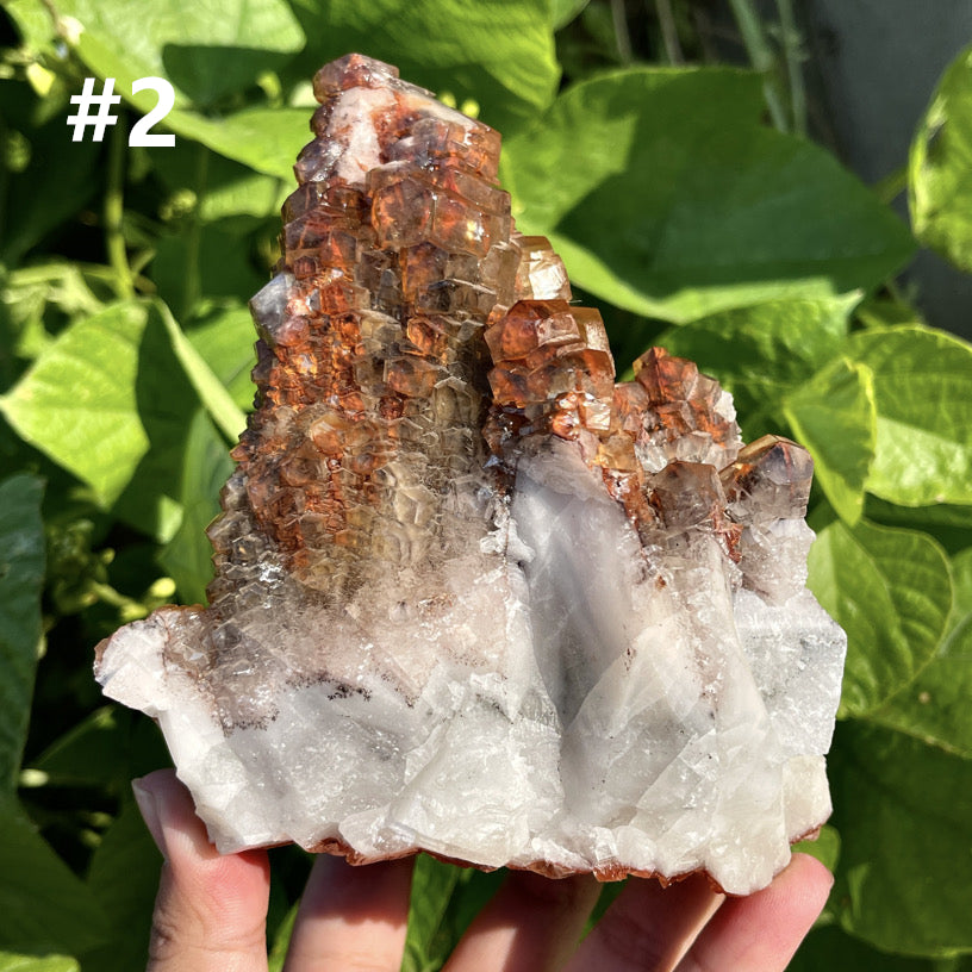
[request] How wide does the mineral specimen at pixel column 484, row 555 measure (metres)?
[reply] I'd estimate 0.102 metres.
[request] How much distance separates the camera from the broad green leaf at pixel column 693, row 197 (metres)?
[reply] 0.322 metres, roughly.
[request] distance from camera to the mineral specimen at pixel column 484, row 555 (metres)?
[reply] Its depth is about 0.227 metres.
